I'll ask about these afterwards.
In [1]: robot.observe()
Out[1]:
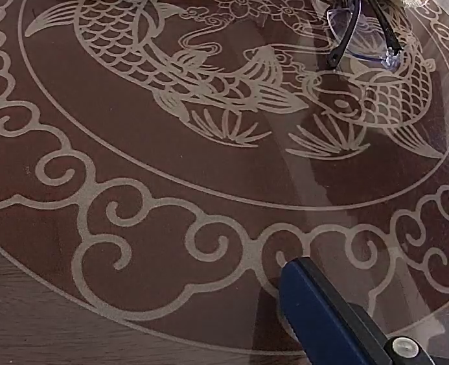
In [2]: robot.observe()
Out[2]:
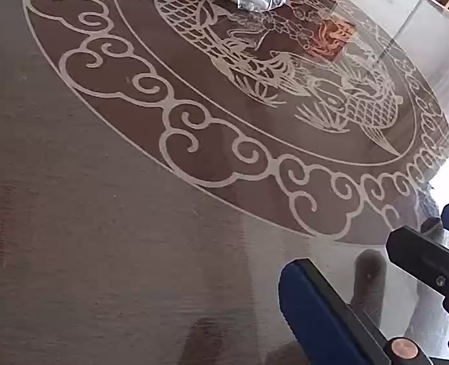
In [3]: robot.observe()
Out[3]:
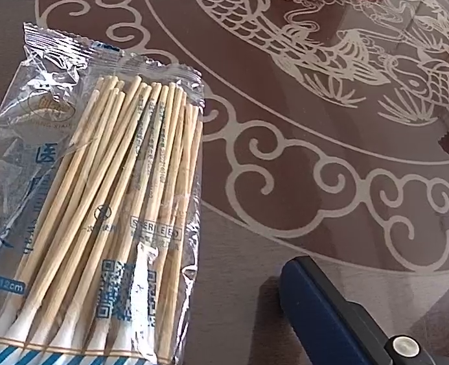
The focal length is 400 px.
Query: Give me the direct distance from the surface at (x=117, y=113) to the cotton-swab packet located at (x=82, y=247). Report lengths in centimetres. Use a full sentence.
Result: The straight-line distance between the surface at (x=117, y=113) and the cotton-swab packet located at (x=82, y=247) is 4.9 centimeters.
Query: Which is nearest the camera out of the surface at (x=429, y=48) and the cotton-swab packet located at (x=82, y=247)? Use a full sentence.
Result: In the depth comparison of the surface at (x=429, y=48) and the cotton-swab packet located at (x=82, y=247), the closer one is the cotton-swab packet located at (x=82, y=247).
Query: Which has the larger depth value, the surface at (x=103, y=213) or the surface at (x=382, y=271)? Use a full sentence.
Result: Between the surface at (x=103, y=213) and the surface at (x=382, y=271), the greater distance from the camera belongs to the surface at (x=382, y=271).
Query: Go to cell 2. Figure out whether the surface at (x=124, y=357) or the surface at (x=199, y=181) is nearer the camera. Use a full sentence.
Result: Between the surface at (x=124, y=357) and the surface at (x=199, y=181), the nearer to the camera turns out to be the surface at (x=124, y=357).
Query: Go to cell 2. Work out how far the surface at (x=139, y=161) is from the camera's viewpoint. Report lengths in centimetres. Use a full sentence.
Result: The estimated depth of the surface at (x=139, y=161) from the camera is 15.8 centimeters.
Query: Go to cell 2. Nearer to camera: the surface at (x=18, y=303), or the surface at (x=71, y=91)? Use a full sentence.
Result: The nearer to the camera, of the surface at (x=18, y=303) and the surface at (x=71, y=91), is the surface at (x=18, y=303).
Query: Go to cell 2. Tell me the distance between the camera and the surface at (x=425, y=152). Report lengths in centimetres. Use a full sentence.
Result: The distance from the camera to the surface at (x=425, y=152) is 27.9 centimeters.
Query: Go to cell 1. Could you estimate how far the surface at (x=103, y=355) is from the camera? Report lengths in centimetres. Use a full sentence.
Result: Along the camera's viewing axis, the surface at (x=103, y=355) is 10.2 centimeters out.
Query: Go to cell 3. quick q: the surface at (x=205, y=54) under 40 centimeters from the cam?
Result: Yes
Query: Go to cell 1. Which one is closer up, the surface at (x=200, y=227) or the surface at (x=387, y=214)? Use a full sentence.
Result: Between the surface at (x=200, y=227) and the surface at (x=387, y=214), the one that comes first in depth is the surface at (x=200, y=227).
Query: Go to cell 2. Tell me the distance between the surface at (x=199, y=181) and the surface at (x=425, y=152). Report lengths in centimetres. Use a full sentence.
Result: The Euclidean distance from the surface at (x=199, y=181) to the surface at (x=425, y=152) measures 20.2 centimeters.
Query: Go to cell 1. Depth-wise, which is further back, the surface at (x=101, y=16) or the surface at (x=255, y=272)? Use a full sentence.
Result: Between the surface at (x=255, y=272) and the surface at (x=101, y=16), the one that lies farther from the camera is the surface at (x=101, y=16).
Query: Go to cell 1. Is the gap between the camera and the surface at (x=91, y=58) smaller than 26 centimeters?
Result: Yes
